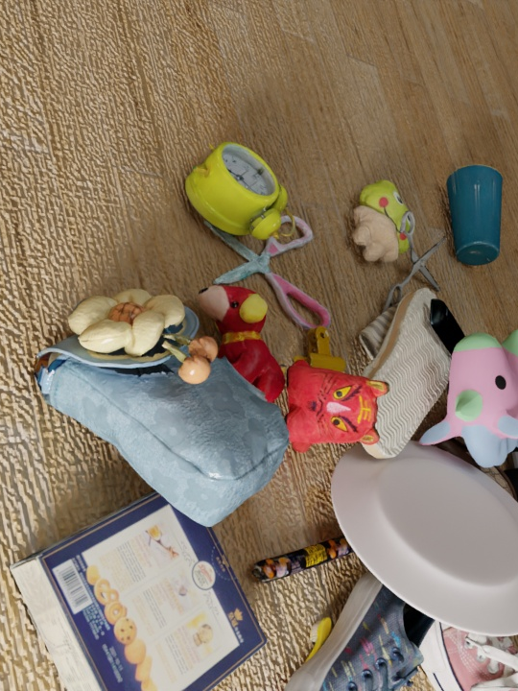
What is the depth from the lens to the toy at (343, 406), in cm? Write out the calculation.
Opposite edges: (285, 390), (388, 390)
Actual span parallel to the image plane ≈ 9.6 cm
Span in the image = 388 − 285 = 103 px
Focal length ≈ 880 px
Depth = focal length × actual span / span in the image = 880 × 9.6 / 103 = 82.0 cm
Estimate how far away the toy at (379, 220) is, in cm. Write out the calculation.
Opposite edges: (383, 179), (383, 262)
Actual span parallel to the image plane ≈ 9.8 cm
Span in the image = 262 − 179 = 83 px
Depth = focal length × actual span / span in the image = 880 × 9.8 / 83 = 103.9 cm
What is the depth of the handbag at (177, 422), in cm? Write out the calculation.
Opposite edges: (70, 314), (272, 478)
Actual span parallel to the image plane ≈ 19.3 cm
Span in the image = √((272 − 70)² + (478 − 314)²) = 260 px
Depth = focal length × actual span / span in the image = 880 × 19.3 / 260 = 65.3 cm
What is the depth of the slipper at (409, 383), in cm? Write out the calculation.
Opposite edges: (431, 308), (363, 444)
Actual span parallel to the image plane ≈ 16.6 cm
Span in the image = √((431 − 363)² + (444 − 308)²) = 152 px
Depth = focal length × actual span / span in the image = 880 × 16.6 / 152 = 96.1 cm
